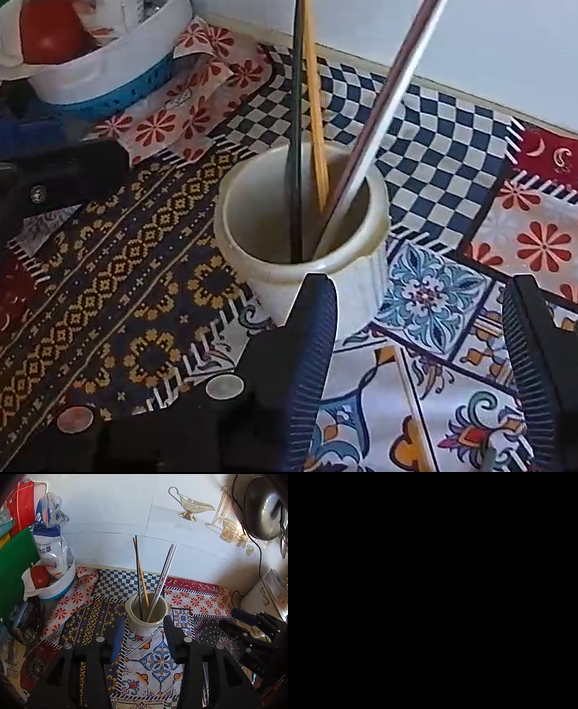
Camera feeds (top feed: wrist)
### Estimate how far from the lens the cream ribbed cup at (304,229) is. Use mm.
305 mm

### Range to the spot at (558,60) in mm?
280 mm

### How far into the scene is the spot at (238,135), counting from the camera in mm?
444 mm

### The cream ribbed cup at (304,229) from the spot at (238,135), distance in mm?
171 mm

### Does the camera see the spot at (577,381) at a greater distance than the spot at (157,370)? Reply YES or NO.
NO

